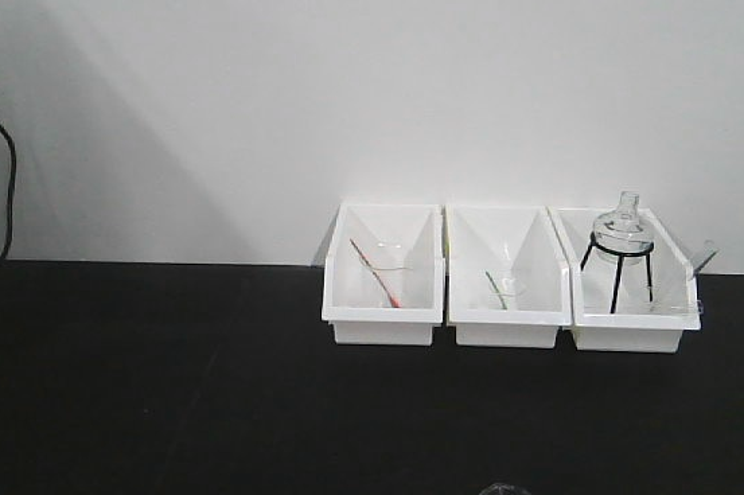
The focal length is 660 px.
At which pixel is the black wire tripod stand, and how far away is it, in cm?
(647, 252), 94.5 cm
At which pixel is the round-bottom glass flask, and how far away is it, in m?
(619, 234), 0.920 m
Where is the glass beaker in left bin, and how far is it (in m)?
(385, 262), 1.043 m
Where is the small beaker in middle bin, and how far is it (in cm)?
(501, 297), 96.7 cm
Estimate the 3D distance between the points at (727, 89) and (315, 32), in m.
0.589
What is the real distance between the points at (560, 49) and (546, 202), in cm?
22.8
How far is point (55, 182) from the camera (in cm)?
103.5
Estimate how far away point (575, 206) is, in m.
1.011
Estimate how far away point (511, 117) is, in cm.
96.2
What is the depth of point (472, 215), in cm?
102.0
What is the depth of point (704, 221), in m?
1.034
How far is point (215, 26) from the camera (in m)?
0.931
